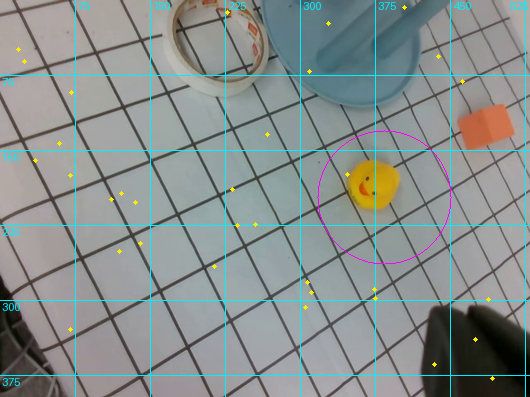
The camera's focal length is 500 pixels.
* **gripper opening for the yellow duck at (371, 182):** 0.047 m
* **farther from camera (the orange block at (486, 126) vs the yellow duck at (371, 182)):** The orange block
